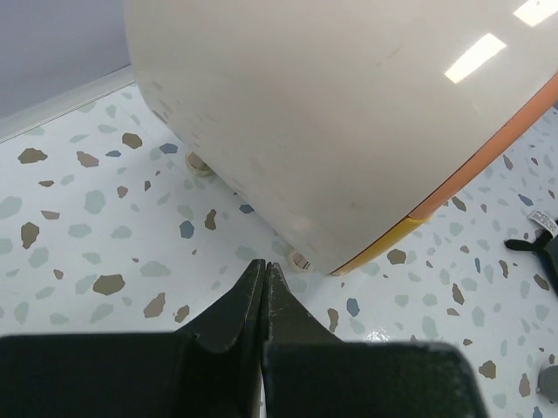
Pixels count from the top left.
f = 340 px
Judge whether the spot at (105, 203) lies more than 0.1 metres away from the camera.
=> Yes
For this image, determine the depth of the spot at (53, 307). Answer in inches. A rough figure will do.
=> Roughly 9 inches
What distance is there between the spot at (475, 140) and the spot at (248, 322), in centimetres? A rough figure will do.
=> Roughly 9 centimetres
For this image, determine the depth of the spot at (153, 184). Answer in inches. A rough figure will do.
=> Roughly 12 inches
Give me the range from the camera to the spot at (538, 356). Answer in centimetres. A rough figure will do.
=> Roughly 32 centimetres
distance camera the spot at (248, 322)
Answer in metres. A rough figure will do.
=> Roughly 0.08 metres
